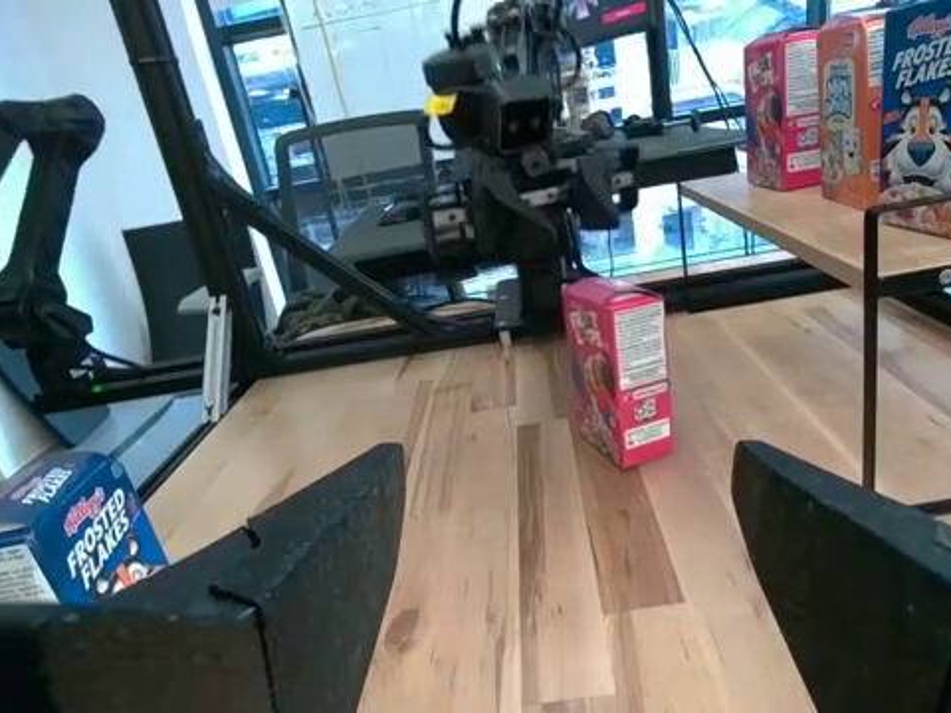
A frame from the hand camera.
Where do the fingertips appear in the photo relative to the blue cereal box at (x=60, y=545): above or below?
above
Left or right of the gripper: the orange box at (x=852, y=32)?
right
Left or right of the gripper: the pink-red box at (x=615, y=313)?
right
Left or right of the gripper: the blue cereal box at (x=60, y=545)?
left
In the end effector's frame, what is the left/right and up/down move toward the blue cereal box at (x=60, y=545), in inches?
8.5 left, then 4.9 down
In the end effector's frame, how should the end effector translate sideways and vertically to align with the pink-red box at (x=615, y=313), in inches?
2.1 right, then 2.6 down
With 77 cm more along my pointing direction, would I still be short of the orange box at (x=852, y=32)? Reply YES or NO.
NO
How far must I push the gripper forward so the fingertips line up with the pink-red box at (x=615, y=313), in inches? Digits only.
12.2
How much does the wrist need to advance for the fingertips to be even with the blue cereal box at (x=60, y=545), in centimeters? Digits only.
14.3
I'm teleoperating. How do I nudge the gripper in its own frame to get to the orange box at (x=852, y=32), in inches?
8.2 right, then 4.2 up, then 14.5 forward
